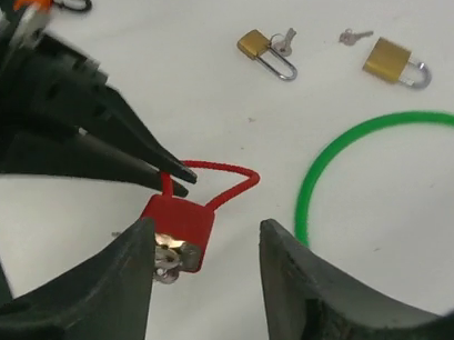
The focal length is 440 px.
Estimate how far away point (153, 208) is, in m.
0.201
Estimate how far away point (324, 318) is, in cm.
6.9
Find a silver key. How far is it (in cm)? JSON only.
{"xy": [280, 45], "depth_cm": 48.1}
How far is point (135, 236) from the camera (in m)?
0.123
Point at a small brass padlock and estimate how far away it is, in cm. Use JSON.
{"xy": [389, 58], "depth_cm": 47.5}
